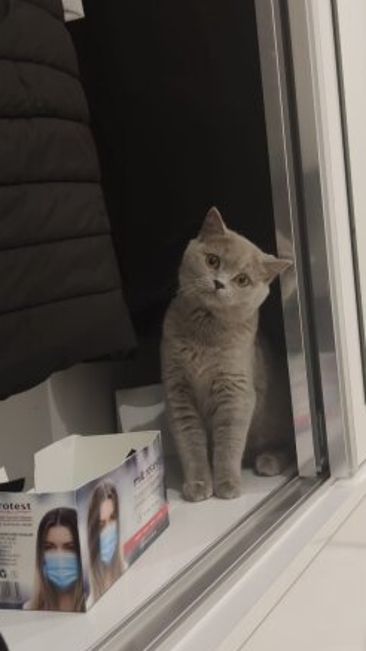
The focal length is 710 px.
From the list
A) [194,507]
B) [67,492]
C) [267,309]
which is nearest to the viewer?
[67,492]

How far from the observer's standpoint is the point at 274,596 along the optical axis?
2.28 feet

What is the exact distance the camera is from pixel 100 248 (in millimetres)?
737

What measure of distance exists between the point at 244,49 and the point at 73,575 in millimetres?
729

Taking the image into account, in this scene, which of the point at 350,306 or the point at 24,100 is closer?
the point at 24,100

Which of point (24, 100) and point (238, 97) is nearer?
point (24, 100)

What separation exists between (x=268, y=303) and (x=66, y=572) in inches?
21.3

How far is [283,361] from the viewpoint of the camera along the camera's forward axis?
3.45 ft

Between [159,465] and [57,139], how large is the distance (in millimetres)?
388

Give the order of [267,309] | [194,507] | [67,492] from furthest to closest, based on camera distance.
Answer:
[267,309]
[194,507]
[67,492]

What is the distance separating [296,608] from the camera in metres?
0.75

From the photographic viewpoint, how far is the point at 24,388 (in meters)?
0.66

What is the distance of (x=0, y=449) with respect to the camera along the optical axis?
96 cm

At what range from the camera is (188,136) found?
106 centimetres

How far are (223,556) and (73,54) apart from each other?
0.55 metres

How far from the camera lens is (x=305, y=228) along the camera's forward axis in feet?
3.15

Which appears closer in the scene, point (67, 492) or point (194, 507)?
point (67, 492)

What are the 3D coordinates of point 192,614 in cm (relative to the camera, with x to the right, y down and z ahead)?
(1, 25, 63)

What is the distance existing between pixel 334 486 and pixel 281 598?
0.25 m

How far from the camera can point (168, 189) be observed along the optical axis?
1.07 metres

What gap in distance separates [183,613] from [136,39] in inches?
30.3

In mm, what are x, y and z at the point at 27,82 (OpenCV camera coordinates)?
(-143, -224, 646)

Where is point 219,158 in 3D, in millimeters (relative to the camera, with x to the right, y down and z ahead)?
(55, -249, 1051)
